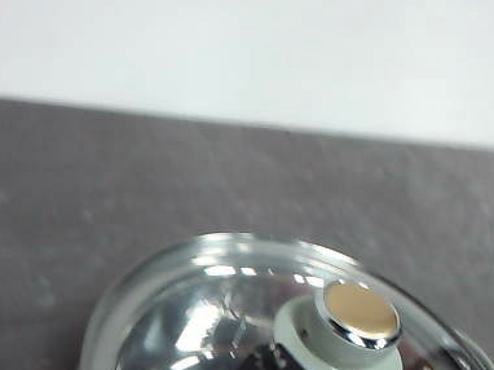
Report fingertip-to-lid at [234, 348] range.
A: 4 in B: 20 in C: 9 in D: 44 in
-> C
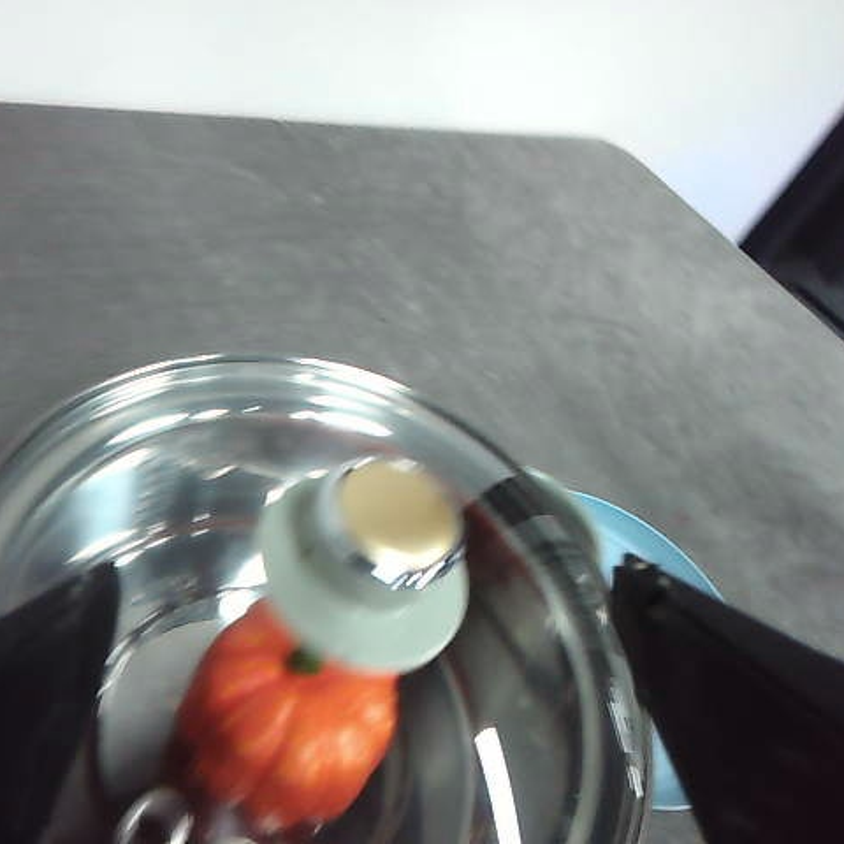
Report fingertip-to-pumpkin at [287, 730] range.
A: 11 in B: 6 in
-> B
